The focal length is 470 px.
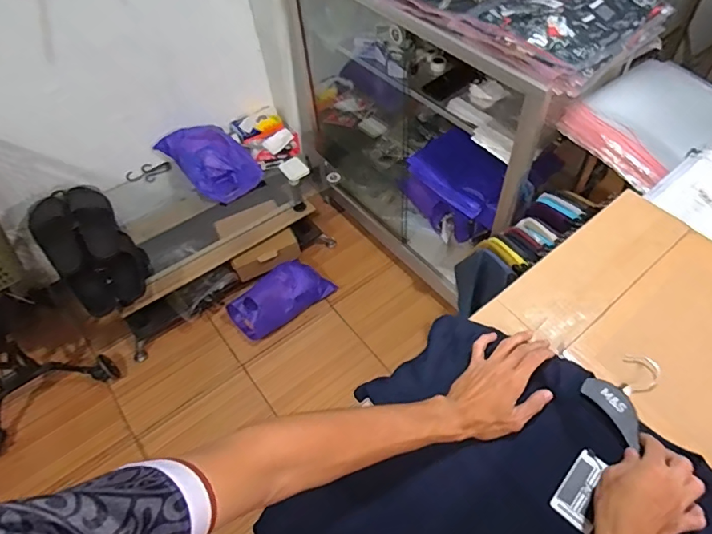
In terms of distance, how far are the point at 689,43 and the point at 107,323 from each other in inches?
98.93

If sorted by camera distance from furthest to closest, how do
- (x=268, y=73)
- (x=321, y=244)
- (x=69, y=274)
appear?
(x=321, y=244) > (x=268, y=73) > (x=69, y=274)

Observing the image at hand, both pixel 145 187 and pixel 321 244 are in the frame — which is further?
pixel 321 244

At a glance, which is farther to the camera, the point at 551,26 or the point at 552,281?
the point at 551,26

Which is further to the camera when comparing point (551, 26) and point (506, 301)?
point (551, 26)

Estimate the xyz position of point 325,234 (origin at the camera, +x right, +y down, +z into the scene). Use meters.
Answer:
(-0.121, -0.139, 2.030)

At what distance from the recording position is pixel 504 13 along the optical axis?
38.26 inches

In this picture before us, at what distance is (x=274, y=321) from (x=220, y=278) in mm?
252

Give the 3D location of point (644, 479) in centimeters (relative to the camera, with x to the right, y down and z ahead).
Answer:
(30.4, 22.4, 46.5)

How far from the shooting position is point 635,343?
2.081 ft

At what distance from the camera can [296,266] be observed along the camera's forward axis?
6.100 feet

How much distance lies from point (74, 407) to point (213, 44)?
1.344 metres

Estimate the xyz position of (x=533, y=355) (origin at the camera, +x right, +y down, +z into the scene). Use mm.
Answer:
(232, 115, 587)

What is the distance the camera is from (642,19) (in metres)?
0.964

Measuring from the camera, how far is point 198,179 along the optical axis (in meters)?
1.758

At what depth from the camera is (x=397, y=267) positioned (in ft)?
6.322

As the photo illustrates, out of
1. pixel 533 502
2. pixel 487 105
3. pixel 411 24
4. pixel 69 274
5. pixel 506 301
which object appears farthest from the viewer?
pixel 69 274

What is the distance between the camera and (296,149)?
1.846m

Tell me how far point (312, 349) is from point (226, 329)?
33.3cm

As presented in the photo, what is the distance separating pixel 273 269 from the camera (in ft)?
6.072

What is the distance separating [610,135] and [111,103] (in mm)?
1511

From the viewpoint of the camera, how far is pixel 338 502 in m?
0.543

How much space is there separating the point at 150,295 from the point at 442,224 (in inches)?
39.87
